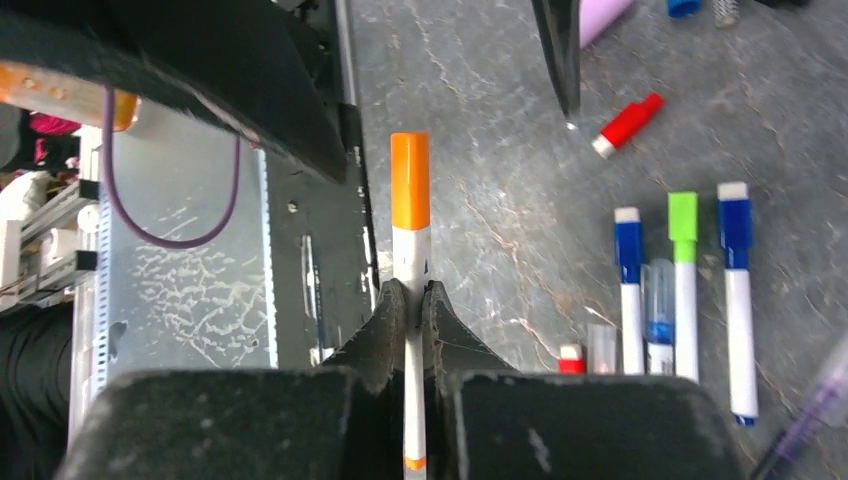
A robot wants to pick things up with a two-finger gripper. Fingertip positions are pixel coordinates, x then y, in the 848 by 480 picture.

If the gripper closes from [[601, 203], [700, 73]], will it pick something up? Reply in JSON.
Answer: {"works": false, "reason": "slips"}

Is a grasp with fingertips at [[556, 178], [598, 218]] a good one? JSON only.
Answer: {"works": false, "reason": "misses"}

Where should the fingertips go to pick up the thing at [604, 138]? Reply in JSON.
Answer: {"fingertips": [[604, 110], [652, 145]]}

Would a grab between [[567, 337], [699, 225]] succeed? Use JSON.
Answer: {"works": false, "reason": "too_narrow"}

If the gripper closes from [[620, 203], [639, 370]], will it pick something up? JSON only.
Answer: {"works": true}

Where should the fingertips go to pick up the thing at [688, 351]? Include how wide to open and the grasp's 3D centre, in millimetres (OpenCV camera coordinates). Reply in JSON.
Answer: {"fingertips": [[637, 372], [644, 203]], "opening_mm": 90, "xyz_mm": [117, 24, 229]}

